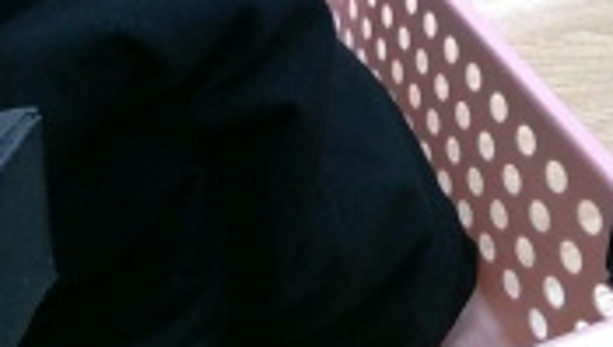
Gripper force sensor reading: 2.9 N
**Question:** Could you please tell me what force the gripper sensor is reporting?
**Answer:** The gripper force sensor is reporting 2.9 N.

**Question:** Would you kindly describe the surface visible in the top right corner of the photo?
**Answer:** It is a light, pale brown surface that looks like wood.

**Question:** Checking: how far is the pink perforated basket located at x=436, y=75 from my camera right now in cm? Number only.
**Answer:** 26.0

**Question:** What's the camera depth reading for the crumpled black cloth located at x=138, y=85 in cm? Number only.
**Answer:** 13.5

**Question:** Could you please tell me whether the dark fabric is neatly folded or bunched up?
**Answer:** The dark fabric is loosely bunched up.

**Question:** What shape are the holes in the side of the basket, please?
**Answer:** Round or slightly oval

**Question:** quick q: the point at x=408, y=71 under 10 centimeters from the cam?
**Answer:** No.

